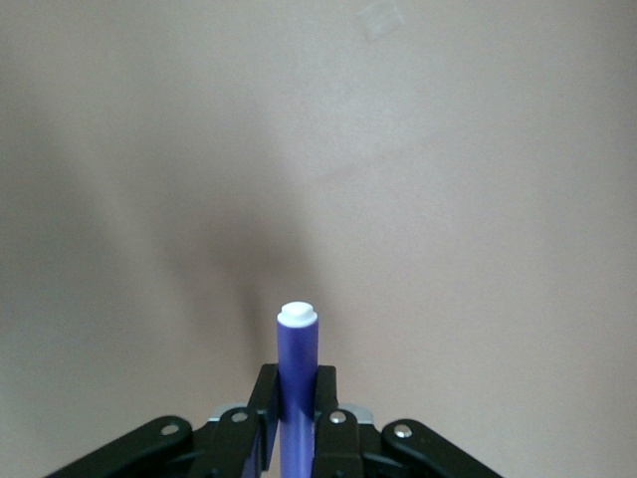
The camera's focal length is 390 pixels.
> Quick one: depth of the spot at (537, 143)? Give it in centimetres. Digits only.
30.0
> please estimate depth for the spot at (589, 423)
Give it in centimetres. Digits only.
34.8
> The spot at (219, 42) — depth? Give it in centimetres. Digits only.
28.0
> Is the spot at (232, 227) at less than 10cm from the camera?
no
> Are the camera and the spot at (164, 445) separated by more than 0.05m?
yes
